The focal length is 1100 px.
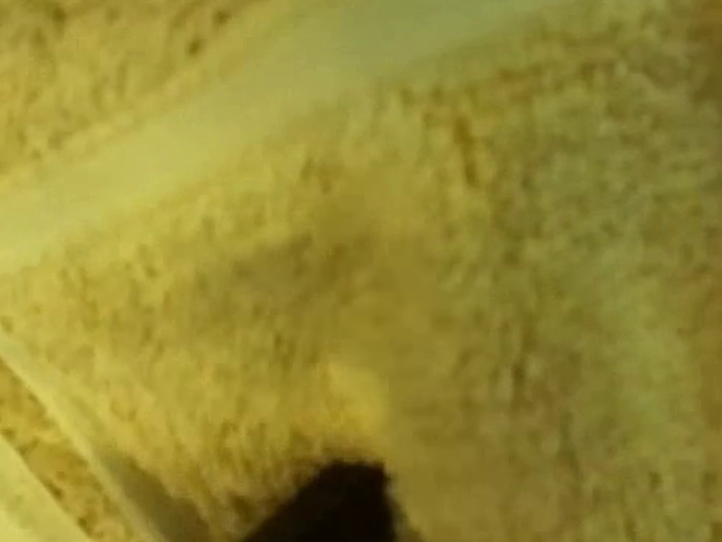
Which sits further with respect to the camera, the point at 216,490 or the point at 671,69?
the point at 216,490

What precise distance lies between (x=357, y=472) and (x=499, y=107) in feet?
0.156

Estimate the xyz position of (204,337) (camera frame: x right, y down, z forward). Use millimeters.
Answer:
(-19, 8, 138)

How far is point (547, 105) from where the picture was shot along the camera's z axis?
11.6 cm

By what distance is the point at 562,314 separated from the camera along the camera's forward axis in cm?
12.2

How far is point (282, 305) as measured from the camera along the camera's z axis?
13.5cm

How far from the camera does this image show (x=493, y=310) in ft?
0.404

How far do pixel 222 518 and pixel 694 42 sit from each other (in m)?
0.082

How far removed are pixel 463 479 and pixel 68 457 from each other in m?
0.052

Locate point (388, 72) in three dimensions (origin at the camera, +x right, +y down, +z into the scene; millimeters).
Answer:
(3, -21, 120)

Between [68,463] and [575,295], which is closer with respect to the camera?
[575,295]

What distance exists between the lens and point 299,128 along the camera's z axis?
0.124m

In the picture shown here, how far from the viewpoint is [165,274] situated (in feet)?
0.442

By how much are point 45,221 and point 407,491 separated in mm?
54

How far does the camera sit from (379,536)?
0.131 metres

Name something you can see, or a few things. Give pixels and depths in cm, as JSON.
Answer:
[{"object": "towel", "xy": [574, 258], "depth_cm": 12.1}]

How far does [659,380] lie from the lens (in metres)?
0.123
